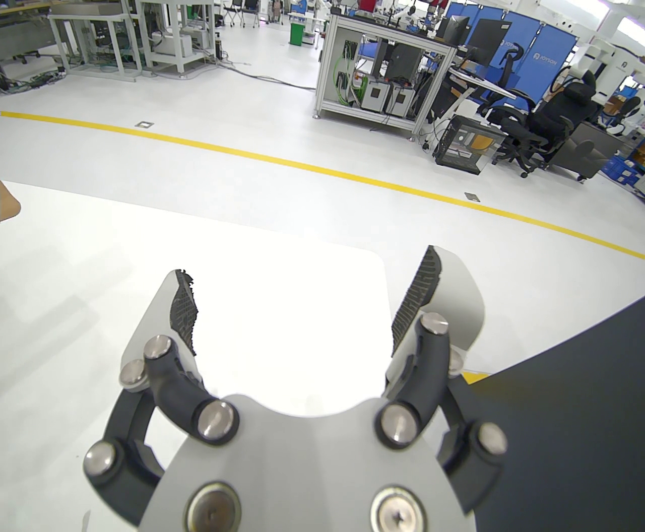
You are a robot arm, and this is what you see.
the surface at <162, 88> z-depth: 262.5 cm.
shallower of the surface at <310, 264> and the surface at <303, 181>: The surface at <310, 264>.
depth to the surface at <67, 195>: 42.7 cm.
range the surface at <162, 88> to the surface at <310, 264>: 341.6 cm.
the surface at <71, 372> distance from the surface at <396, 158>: 256.8 cm.
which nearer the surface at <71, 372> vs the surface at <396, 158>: The surface at <71, 372>.
